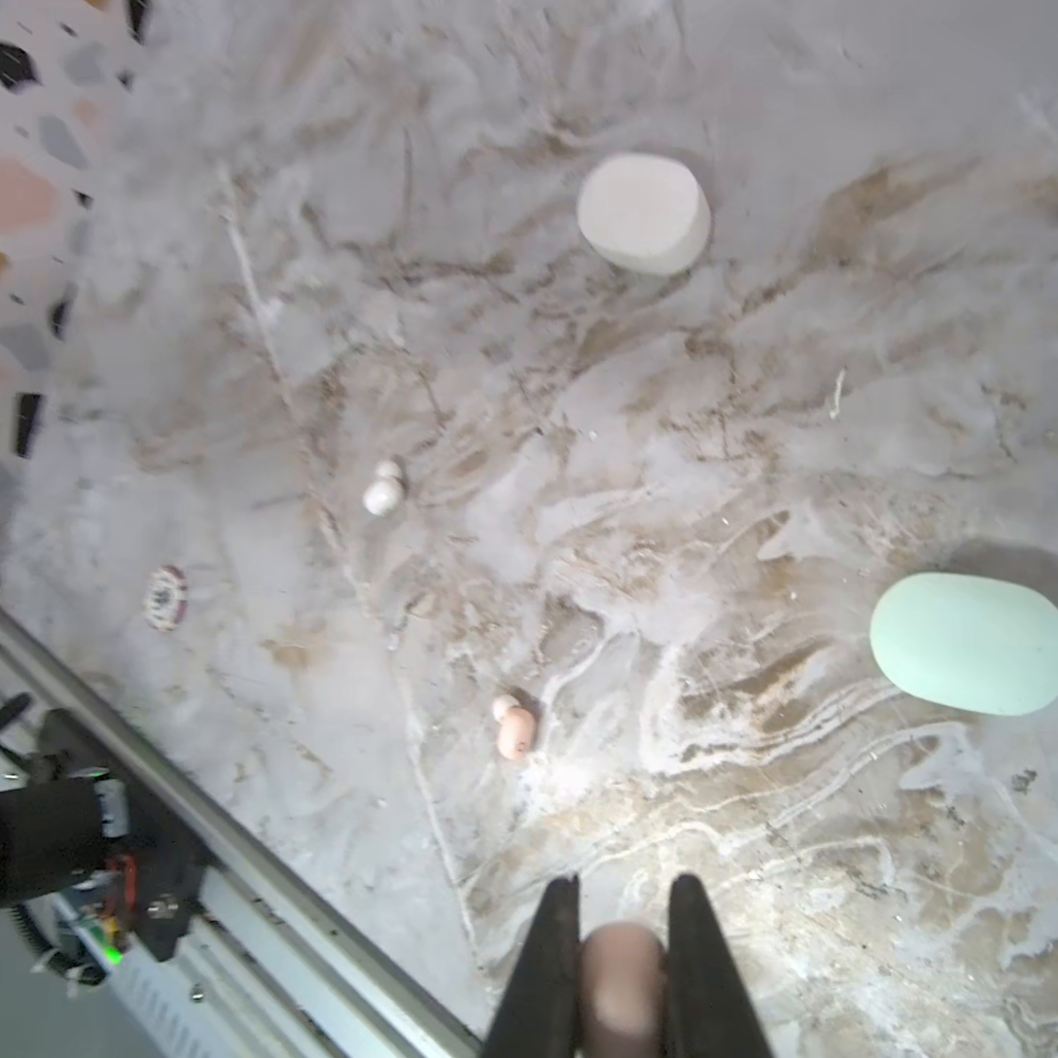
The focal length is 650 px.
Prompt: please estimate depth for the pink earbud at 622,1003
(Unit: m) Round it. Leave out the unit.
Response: 0.07

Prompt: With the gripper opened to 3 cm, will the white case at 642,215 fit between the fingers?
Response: nope

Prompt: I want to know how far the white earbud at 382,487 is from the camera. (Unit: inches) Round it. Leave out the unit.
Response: 14

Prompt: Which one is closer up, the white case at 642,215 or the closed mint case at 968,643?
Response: closed mint case

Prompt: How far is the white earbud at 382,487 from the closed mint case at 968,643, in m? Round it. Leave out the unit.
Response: 0.28

